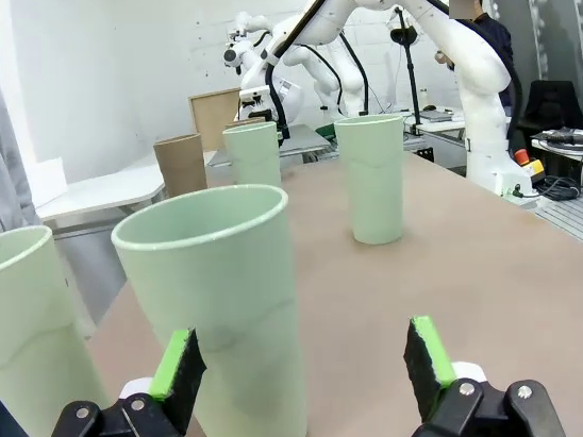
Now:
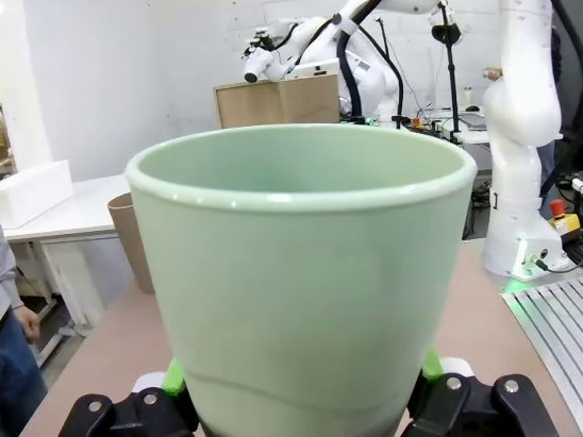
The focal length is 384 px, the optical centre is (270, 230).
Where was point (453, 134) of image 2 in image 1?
[416, 126]
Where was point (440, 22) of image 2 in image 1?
[398, 26]
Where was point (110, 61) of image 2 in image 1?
[85, 76]
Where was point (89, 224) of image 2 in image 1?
[99, 204]
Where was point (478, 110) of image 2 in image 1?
[435, 108]
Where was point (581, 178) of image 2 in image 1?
[538, 137]
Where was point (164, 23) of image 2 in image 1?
[131, 44]
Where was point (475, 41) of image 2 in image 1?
[426, 48]
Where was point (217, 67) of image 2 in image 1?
[183, 84]
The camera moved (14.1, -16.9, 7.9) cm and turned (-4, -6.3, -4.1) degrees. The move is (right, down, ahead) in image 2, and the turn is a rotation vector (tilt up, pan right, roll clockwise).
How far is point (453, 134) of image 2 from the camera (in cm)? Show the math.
In image 1: (416, 126)
Lens distortion: too large to triangulate
Depth ≈ 185.7 cm
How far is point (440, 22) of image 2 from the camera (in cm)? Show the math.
In image 1: (398, 26)
Lens distortion: too large to triangulate
Depth ≈ 168.3 cm
